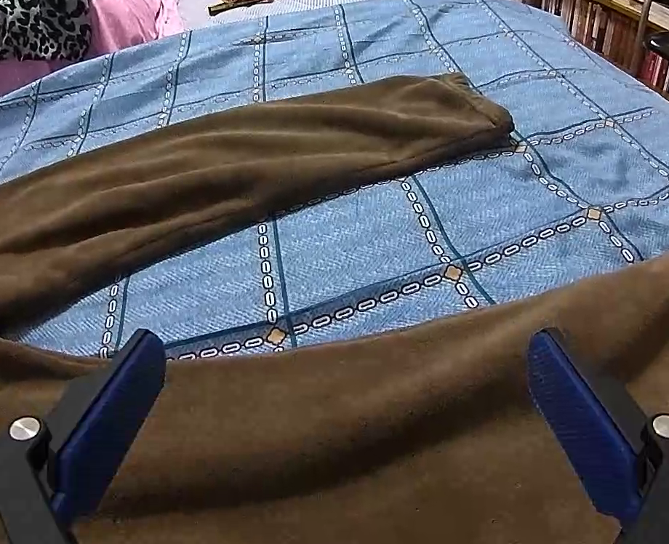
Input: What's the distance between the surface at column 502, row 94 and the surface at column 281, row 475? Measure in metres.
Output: 0.472m
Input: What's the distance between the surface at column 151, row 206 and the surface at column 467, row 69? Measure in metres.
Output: 0.428m
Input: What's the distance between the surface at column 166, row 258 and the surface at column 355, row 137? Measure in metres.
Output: 0.220m
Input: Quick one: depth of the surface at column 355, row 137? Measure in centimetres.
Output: 43.7cm
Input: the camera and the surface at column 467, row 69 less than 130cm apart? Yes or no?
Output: yes
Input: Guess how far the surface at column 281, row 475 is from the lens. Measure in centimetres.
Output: 20.6cm
